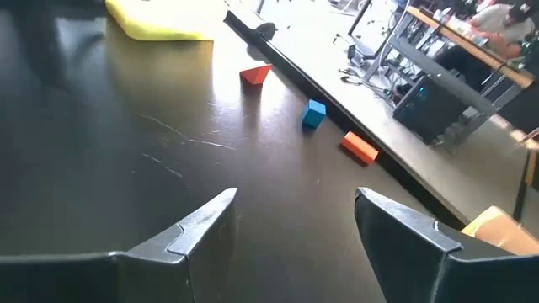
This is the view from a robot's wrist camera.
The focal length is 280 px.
If something struck the orange-red block at column 360, row 146 on its left as seen in the photo, would the orange-red block at column 360, row 146 move toward the edge or the middle of the frame?
=> the edge
With pixel rows counted downward from the top edge, which has the smaller row number, the red block at column 254, row 74 or the orange-red block at column 360, row 146?
=> the red block
To crop the orange-red block at column 360, row 146 out of this picture while leaving the red block at column 254, row 74 in, which edge, right or left, should the crop come from?
=> right
